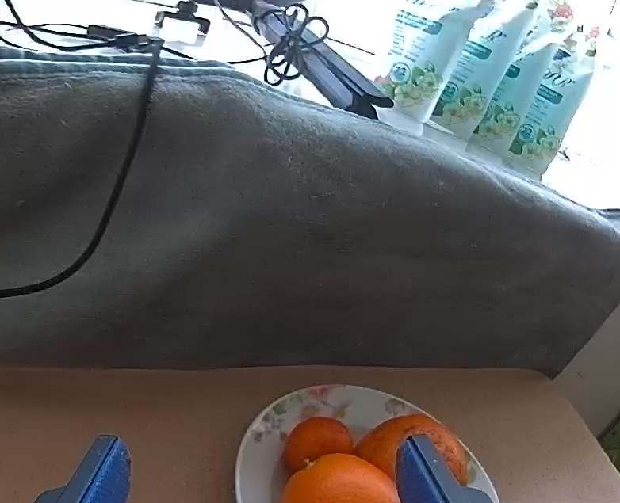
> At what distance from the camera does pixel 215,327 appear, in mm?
282 mm
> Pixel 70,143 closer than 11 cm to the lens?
nope
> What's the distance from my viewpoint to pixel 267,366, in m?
0.334 m
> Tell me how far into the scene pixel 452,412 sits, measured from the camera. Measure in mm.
383 mm
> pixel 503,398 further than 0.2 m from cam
yep
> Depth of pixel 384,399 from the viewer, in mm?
332 mm
